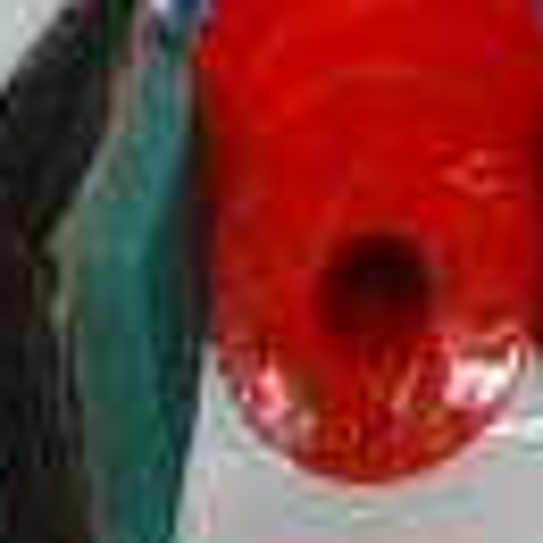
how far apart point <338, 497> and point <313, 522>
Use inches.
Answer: The distance is about 1.1 inches.
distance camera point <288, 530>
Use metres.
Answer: 0.415 metres from the camera.
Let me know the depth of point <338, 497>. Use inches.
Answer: The camera is 15.9 inches from point <338, 497>.
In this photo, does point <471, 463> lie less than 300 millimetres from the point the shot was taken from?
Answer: no
